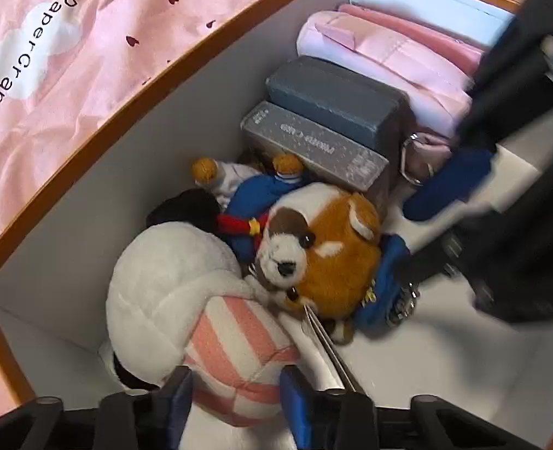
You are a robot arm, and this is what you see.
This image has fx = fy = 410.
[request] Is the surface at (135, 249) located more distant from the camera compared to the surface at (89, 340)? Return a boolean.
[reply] False
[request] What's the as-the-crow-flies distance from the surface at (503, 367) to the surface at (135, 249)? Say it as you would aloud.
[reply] Eight inches.
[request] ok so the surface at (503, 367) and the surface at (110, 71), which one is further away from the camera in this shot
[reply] The surface at (110, 71).
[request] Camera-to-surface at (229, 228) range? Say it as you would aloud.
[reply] Eight inches.
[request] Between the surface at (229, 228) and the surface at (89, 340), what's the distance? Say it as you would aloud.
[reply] Five inches.
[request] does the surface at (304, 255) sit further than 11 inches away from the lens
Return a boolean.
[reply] False
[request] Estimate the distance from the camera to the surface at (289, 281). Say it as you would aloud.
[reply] Eight inches.
